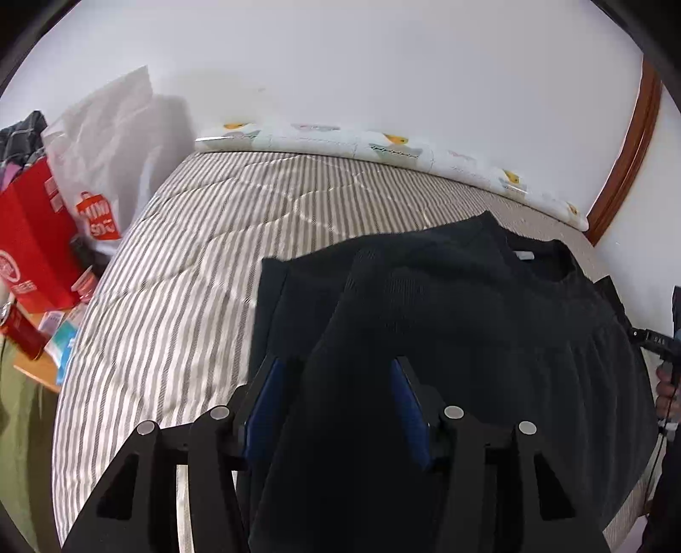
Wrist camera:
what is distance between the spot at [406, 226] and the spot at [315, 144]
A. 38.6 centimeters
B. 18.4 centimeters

B

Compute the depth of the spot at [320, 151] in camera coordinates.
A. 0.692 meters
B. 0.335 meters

B

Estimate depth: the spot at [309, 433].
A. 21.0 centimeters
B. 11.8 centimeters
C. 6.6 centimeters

B

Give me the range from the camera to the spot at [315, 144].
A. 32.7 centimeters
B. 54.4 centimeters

A

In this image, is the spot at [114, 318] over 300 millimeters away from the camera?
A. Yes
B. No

B

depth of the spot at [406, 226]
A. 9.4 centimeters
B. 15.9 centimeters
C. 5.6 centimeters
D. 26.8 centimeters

D

